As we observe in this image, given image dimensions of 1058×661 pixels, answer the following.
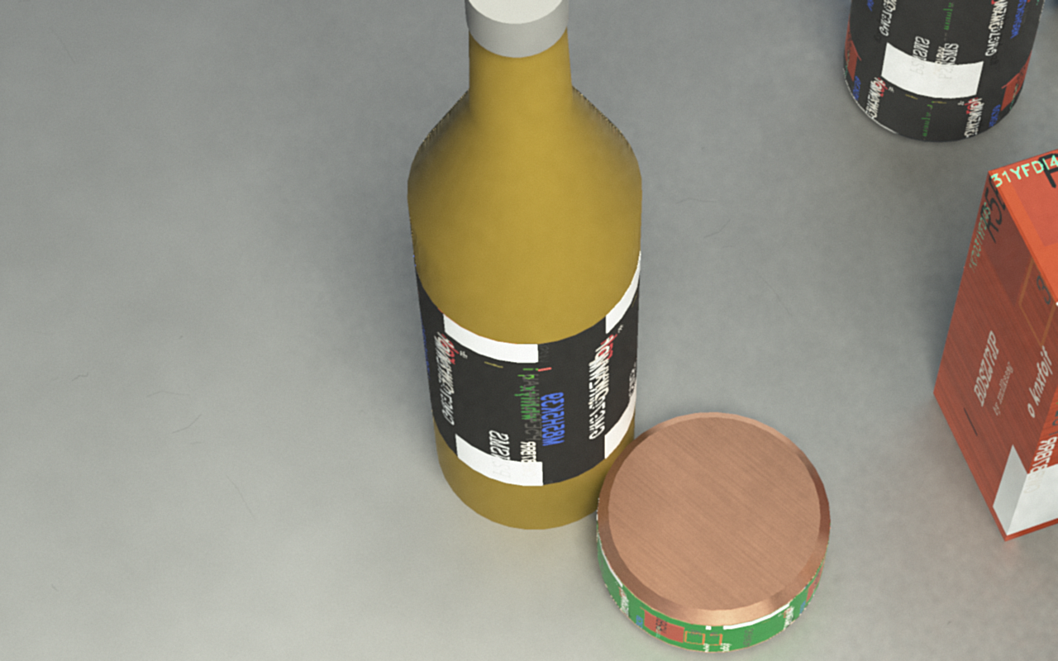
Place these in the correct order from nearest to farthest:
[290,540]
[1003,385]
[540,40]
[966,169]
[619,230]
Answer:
[540,40]
[619,230]
[1003,385]
[290,540]
[966,169]

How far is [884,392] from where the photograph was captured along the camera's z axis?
3.417 feet

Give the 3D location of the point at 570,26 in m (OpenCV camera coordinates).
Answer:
(0.017, -0.127, 1.125)

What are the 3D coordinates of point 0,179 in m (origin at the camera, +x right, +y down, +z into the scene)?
(-0.214, -0.061, 1.095)

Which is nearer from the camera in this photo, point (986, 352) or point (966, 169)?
point (986, 352)

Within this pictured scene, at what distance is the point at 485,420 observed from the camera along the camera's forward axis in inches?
37.11

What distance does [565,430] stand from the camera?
0.947 m

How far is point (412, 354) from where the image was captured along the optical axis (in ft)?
3.456

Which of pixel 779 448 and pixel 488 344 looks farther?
pixel 779 448

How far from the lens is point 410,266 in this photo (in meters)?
1.072

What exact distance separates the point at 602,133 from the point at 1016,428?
0.208m

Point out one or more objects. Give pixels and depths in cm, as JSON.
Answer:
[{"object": "bottle", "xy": [527, 275], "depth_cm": 84.9}]

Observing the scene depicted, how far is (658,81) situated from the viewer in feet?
3.645

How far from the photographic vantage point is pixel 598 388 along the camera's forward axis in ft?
3.057

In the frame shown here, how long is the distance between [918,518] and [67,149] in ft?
1.230

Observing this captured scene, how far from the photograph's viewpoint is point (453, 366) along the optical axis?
92.1 cm

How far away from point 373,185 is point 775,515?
0.742 feet

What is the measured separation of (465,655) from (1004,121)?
12.44 inches
